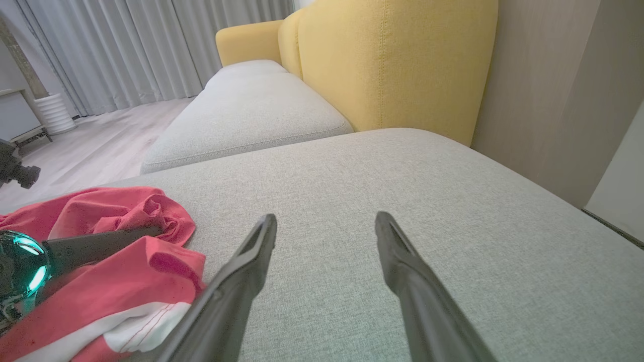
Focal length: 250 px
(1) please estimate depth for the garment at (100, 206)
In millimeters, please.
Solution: 229
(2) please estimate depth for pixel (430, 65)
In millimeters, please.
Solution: 549
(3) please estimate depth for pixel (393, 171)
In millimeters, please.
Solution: 330
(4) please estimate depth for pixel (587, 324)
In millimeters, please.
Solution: 154
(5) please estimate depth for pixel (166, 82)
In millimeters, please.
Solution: 3212
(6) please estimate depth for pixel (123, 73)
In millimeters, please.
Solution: 3067
